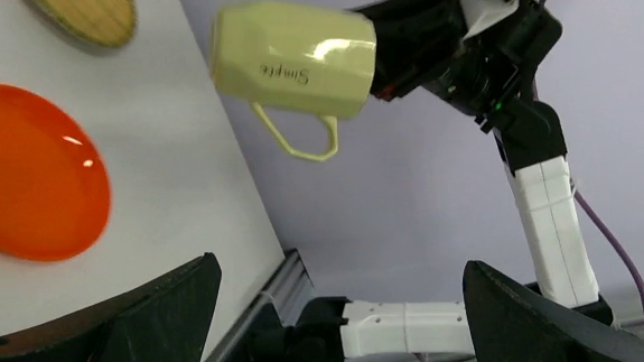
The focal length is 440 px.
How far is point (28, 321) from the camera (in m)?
0.338
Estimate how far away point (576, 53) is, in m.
0.704
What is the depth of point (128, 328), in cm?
9.1
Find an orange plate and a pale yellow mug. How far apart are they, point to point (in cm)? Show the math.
Orange plate: at (56, 197), depth ~ 38.5 cm
Pale yellow mug: at (287, 55), depth ~ 29.0 cm
Difference across the image ~ 23.8 cm
Depth difference = 38.5 - 29.0 = 9.5 cm
Straight-line distance = sqrt(difference across the image**2 + depth difference**2) = sqrt(23.8**2 + 9.5**2) = 25.6 cm
